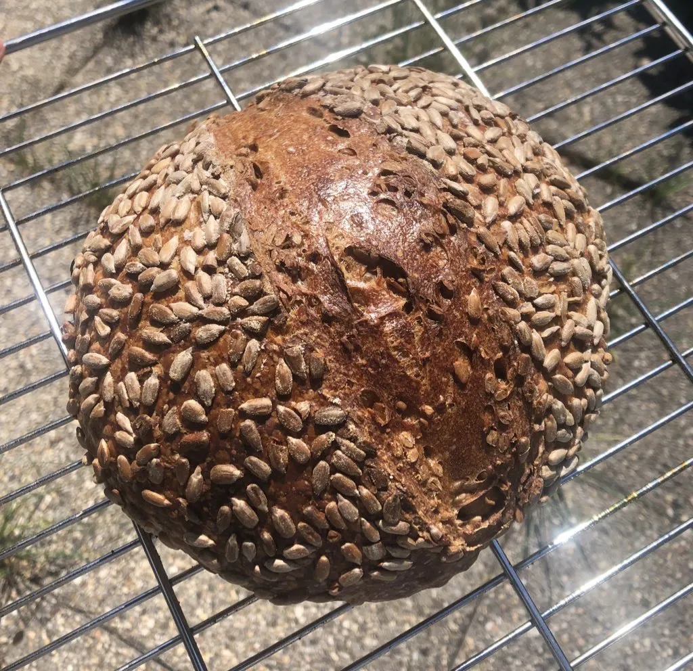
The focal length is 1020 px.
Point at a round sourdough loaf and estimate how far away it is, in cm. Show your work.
Position in the image: (343, 335)
Edges: (110, 497), (568, 173)
Apparent span = √((568 - 110)² + (497 - 173)²) = 561 px
Physical span ≈ 20.0 cm
Distance from the camera = focal length × physical span / apparent span = 1020 × 20.0 / 561 = 36.4 cm
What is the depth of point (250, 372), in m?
0.348
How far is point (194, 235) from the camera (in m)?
0.361
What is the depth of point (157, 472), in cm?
36.1
